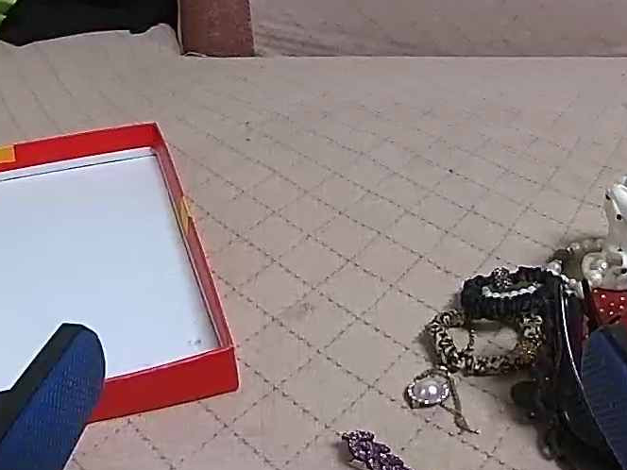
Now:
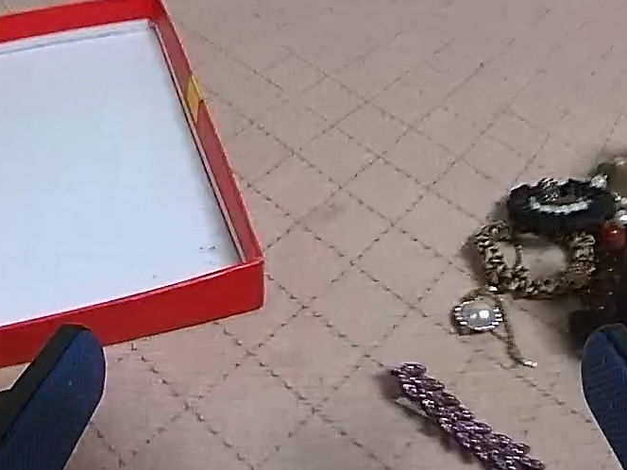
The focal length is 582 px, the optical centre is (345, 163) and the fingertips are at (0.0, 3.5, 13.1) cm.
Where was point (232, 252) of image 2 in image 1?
[214, 343]
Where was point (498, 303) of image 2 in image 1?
[448, 380]
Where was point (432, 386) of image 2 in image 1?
[379, 449]
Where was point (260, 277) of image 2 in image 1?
[235, 362]
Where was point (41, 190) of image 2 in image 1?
[54, 293]
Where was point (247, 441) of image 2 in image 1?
out of view
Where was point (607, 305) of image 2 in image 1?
[553, 376]
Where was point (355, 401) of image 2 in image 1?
[314, 464]
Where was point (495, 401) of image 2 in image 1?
[440, 463]
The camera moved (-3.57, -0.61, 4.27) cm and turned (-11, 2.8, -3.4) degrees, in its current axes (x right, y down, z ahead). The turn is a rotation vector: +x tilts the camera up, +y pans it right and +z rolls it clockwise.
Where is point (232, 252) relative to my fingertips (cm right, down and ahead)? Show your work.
In image 1: (214, 343)
Lens distortion: too large to triangulate
Depth ~ 25.4 cm
Right of the camera = (x - centre x) * depth / focal length = (232 - 345) * 25.4 / 582 = -4.9 cm
Down from the camera = (y - centre y) * depth / focal length = (252 - 163) * 25.4 / 582 = 3.9 cm
Offset = (right, down, depth) - fingertips = (-4.9, 3.9, 25.4) - (0.0, 3.5, 13.1) = (-4.9, 0.4, 12.3) cm
Would the fingertips close on that exact spot? no
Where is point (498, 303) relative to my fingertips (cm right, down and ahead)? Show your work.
In image 1: (448, 380)
Lens distortion: large, but it has little effect on this depth
With the camera's turn undone = (448, 380) rotated by (11, -2.8, 3.4) degrees = (405, 263)
Shift in x = 405 - 498 = -93 px
Pixels from centre = 405 - 345 = 60 px
Depth = (focal length * move right - pixels from centre * move ahead) / shift = (582 * (-3.57) - 60 * 4.27) / (-93) = (-2077.74 - 256.2) / (-93) = -2333.94 / (-93) = 25.1 cm
Right of the camera ~ 6.9 cm
Down from the camera ~ 6.4 cm
Offset = (right, down, depth) - fingertips = (6.9, 6.4, 25.1) - (0.0, 3.5, 13.1) = (6.9, 2.9, 12.0) cm
Would the fingertips close on that exact spot? no
